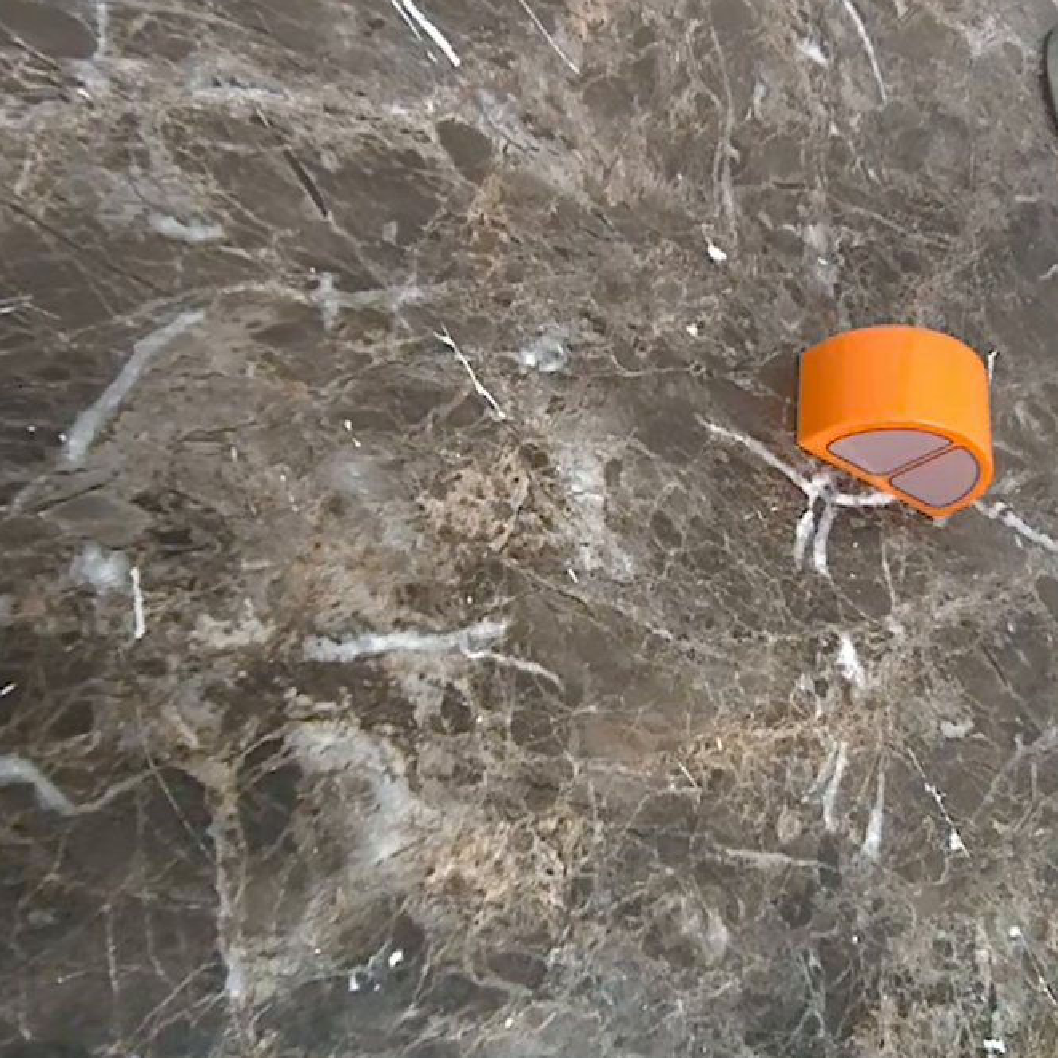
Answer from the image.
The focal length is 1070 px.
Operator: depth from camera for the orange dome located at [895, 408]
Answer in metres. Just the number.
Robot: 0.309
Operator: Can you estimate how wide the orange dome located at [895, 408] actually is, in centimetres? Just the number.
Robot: 5.6
